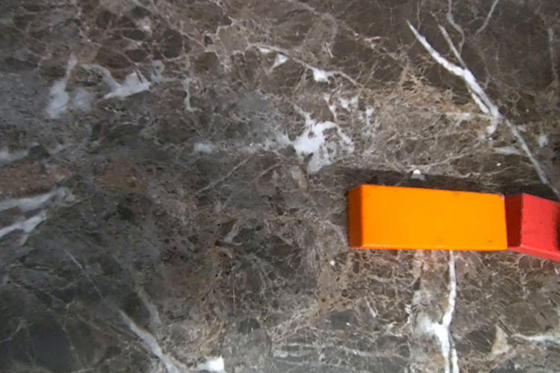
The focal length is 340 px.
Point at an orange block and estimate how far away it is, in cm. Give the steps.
Pixel: (398, 218)
Edge pixels: (427, 249), (428, 189)
Apparent span = √((428 - 427)² + (249 - 189)²) = 60 px
Physical span ≈ 2.9 cm
Depth = focal length × physical span / apparent span = 340 × 2.9 / 60 = 16.4 cm
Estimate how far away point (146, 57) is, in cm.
15.8
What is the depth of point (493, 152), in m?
0.208
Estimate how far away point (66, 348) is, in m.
0.137
